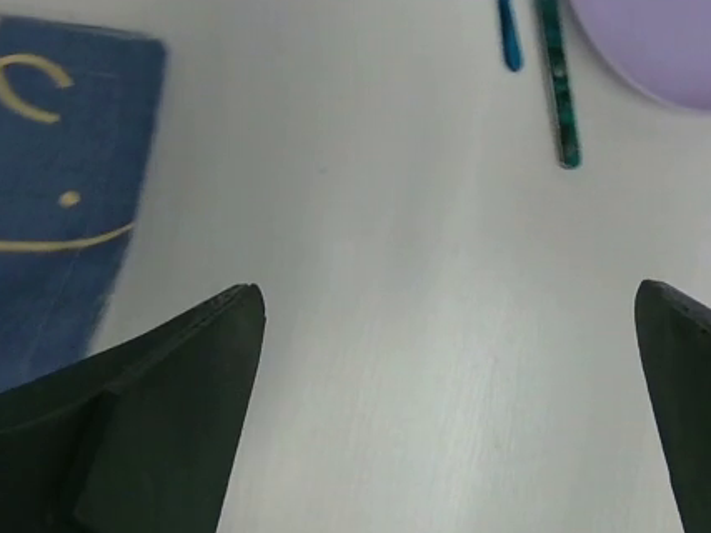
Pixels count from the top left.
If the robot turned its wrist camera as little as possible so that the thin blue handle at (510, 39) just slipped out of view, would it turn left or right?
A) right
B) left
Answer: B
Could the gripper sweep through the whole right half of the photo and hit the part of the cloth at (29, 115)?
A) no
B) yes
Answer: A
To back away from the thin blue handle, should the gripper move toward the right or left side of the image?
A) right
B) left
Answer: B
